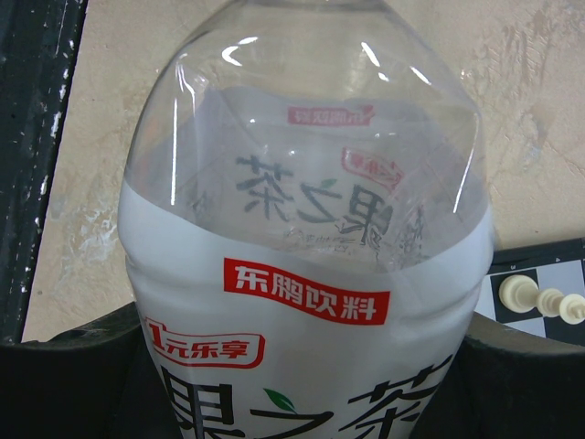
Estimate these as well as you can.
How far off is the surface at [564, 48] from whoever took this picture? A rough figure will do.
=> 28 cm
Measure the straight-line distance from the surface at [154, 164] to the surface at [345, 43]. A rough figure will do.
=> 17 cm
The surface at [201, 141] — depth? A rough figure will do.
=> 26 cm
Report the depth value at the surface at [48, 55]. A rough figure will do.
=> 25 cm
